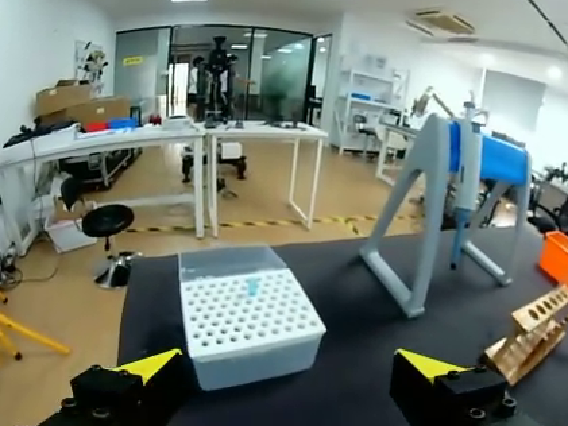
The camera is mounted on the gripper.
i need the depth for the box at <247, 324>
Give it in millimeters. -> 250 millimeters
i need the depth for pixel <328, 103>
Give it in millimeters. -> 4892 millimeters
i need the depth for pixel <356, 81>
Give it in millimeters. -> 4412 millimeters
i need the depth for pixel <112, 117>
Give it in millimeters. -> 2479 millimeters
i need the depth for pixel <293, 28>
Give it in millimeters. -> 5003 millimeters
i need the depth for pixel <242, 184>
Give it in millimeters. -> 2955 millimeters
